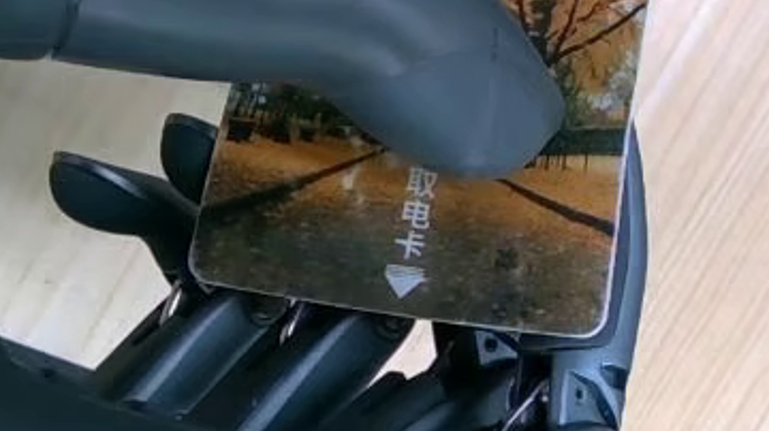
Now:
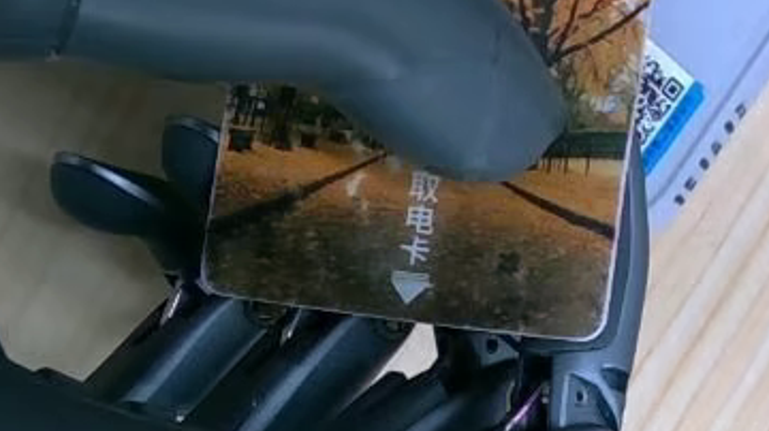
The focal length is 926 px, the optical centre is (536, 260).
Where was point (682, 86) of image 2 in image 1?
hidden
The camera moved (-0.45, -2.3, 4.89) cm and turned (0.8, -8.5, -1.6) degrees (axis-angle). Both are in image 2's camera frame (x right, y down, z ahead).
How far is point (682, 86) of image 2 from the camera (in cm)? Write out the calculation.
Match in image 1: hidden, so can't triangulate
Estimated depth ≈ 17.0 cm
